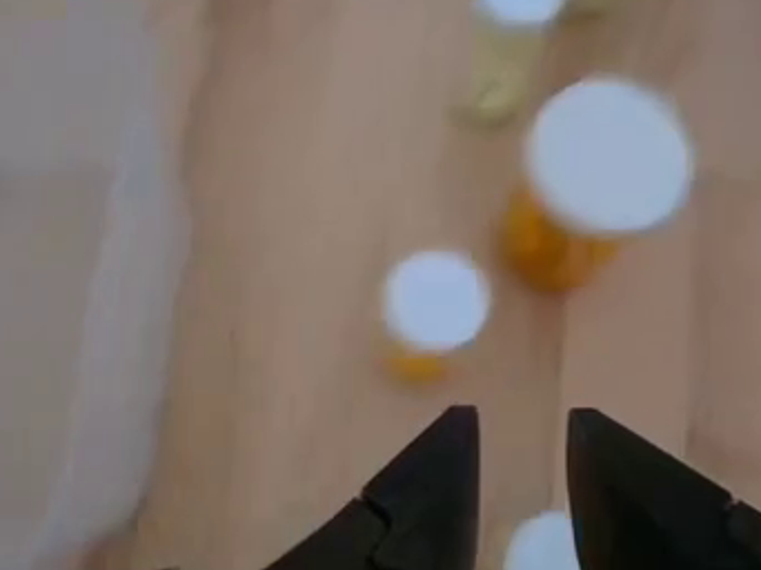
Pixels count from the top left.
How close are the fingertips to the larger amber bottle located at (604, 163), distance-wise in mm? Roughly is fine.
It's 114mm.
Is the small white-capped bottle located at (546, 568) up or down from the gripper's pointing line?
It's down in the gripper's frame.
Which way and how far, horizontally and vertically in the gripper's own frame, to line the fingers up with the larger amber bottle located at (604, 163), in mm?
The gripper should go 28mm to the right and 28mm up.
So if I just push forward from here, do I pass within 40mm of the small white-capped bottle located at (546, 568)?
no
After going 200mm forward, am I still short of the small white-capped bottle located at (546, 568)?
no
